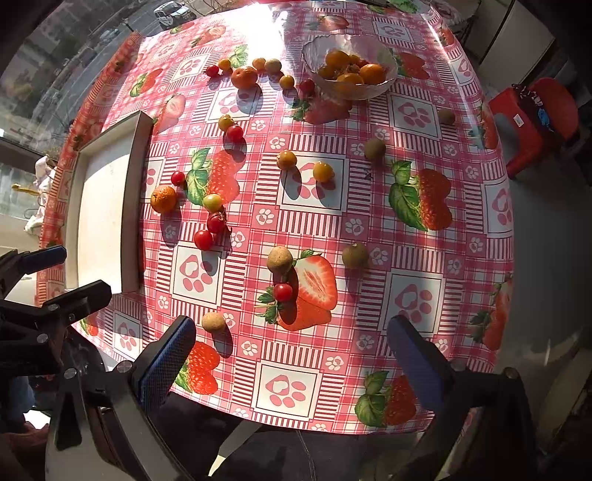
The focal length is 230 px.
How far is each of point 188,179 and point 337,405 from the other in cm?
33.5

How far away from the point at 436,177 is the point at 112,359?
546 mm

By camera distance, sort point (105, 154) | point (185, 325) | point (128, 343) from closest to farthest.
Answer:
1. point (185, 325)
2. point (128, 343)
3. point (105, 154)

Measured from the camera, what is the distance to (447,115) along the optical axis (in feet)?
0.67

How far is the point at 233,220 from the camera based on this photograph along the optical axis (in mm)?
252

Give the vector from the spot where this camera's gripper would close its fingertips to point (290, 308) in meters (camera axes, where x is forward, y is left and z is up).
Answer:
(0.107, 0.001, -0.023)

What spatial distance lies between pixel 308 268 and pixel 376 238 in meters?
0.08

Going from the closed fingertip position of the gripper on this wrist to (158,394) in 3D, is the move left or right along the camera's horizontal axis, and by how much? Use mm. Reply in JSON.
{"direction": "left", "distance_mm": 54}

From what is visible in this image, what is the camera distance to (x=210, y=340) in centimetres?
24.7

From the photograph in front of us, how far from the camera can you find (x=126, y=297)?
0.27 m

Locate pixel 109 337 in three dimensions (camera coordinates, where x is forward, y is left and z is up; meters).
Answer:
(0.271, 0.301, -0.141)

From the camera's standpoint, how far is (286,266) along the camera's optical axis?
8.75 inches

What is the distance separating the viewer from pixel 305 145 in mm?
247

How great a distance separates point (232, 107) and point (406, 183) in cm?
25.0

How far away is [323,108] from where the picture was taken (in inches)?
9.73

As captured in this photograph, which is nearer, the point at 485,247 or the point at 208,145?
the point at 485,247

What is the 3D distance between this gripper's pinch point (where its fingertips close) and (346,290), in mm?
115

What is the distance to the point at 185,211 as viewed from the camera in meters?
0.26

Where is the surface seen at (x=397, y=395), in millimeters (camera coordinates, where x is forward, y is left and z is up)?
(207, -126, -168)

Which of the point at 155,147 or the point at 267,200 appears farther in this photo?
the point at 155,147

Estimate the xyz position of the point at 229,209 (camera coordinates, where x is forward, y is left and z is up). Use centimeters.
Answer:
(25.4, 7.1, 4.9)

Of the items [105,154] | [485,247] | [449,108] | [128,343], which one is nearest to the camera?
[485,247]

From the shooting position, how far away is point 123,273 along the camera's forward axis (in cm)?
23.7

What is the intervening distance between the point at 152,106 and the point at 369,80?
36.6 cm

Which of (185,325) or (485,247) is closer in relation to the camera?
(185,325)

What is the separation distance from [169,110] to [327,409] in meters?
0.49

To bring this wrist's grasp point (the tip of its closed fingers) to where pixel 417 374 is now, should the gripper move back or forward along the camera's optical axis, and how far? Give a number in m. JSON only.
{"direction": "back", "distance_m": 0.058}
